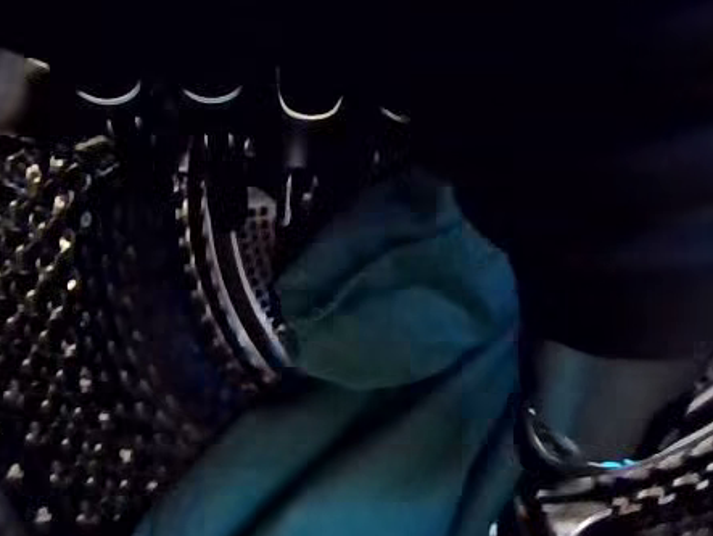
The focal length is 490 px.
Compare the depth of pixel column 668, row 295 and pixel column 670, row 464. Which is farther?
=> Pixel column 670, row 464 sits farther back.
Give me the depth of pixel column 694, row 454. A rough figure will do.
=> Depth: 0.45 m.
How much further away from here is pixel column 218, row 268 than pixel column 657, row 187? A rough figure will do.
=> Pixel column 218, row 268 is farther by 0.40 m.
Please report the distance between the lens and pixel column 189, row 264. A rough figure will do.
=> Roughly 0.47 m from the viewpoint.
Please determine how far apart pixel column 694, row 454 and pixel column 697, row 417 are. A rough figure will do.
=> My estimate is 0.03 m.
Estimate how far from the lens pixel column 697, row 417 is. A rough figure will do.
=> 0.47 m.
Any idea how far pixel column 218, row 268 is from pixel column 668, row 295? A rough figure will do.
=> 0.46 m
